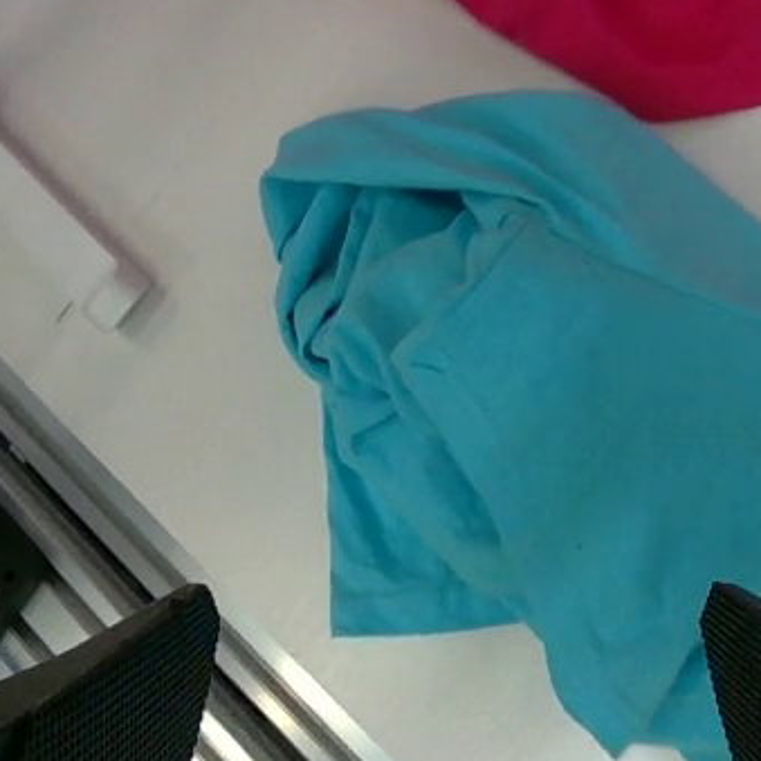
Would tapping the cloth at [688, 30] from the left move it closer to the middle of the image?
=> no
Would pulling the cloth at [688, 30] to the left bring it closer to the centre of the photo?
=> yes
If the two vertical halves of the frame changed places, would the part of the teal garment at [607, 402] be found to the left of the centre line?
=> yes
